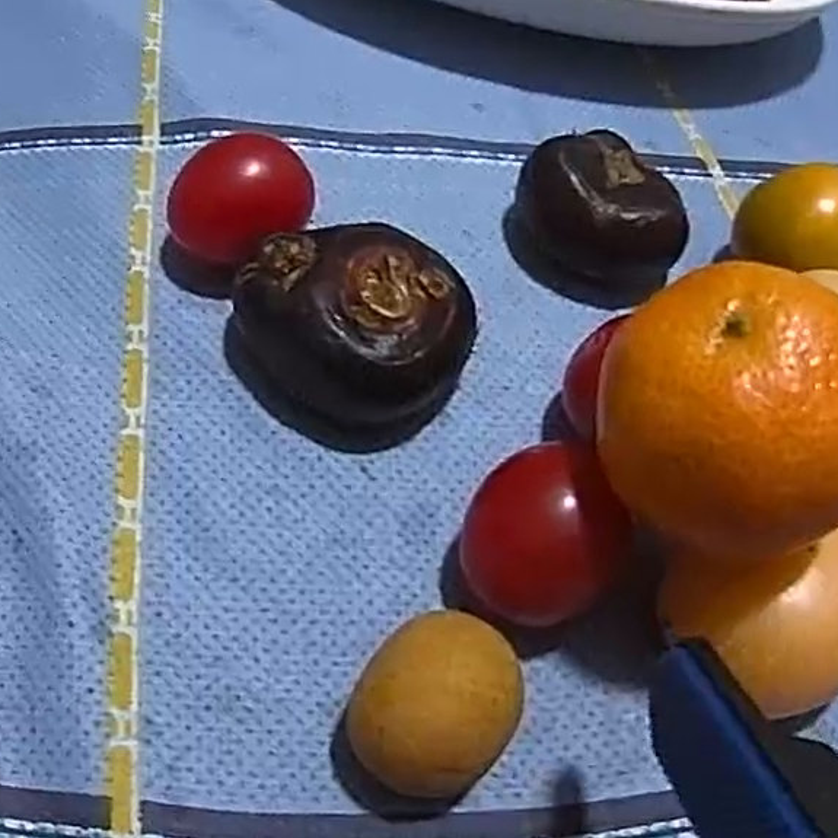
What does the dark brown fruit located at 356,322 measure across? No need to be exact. 5 cm
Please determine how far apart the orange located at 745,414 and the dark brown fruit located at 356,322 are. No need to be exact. 8 cm
